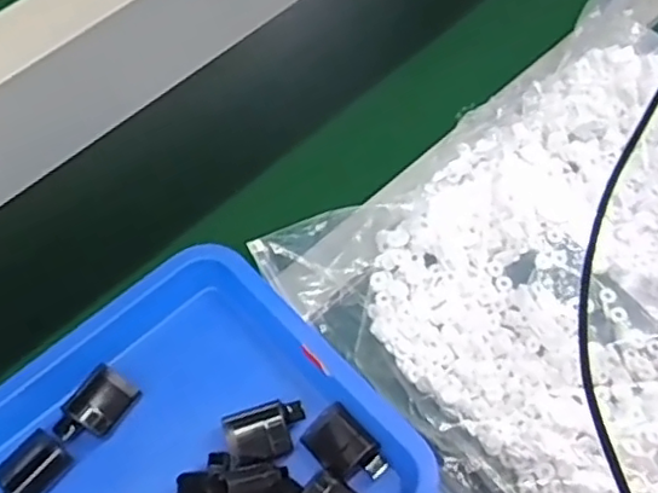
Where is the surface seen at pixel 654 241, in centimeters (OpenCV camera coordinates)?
(27.3, -0.4, 58.9)

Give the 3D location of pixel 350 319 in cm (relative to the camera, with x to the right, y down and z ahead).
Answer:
(1.7, 5.7, 54.8)

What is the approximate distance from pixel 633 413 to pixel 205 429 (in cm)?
31.0

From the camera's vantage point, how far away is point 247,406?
0.515m

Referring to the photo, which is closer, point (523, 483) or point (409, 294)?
point (523, 483)

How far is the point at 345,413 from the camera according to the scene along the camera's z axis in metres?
0.488

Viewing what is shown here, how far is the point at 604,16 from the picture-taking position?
2.070 ft

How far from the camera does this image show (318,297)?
56.0cm

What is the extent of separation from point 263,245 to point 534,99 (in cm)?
27.3

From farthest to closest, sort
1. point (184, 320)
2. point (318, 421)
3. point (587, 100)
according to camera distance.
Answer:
point (587, 100) > point (184, 320) > point (318, 421)

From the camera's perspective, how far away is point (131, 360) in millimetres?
522

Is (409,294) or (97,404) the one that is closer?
(97,404)

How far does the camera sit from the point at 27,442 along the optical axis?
497 mm

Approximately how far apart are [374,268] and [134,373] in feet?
0.666

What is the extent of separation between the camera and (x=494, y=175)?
0.605 meters

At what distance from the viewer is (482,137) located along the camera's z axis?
2.057ft

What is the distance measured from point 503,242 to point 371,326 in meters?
0.132

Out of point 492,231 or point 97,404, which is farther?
point 492,231

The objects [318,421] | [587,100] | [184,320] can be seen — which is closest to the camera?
[318,421]

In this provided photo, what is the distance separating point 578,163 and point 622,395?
0.702 feet

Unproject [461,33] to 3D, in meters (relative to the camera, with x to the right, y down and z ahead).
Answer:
(0.135, -0.215, 0.729)

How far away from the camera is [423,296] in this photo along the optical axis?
56.8 cm

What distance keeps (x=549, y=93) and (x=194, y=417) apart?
0.425 metres
